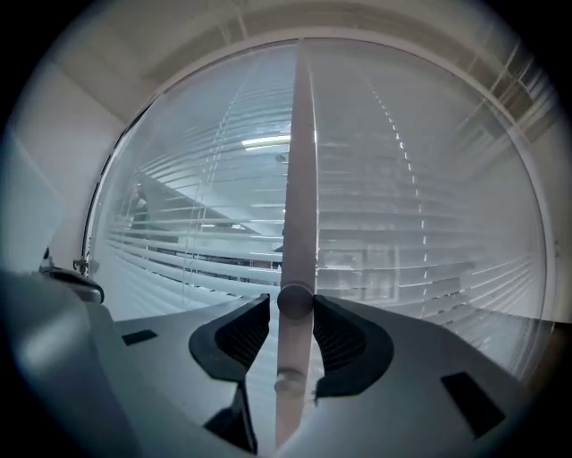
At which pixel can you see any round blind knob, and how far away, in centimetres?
(294,301), 10.1 cm
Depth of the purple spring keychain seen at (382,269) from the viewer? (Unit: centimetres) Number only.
not in view
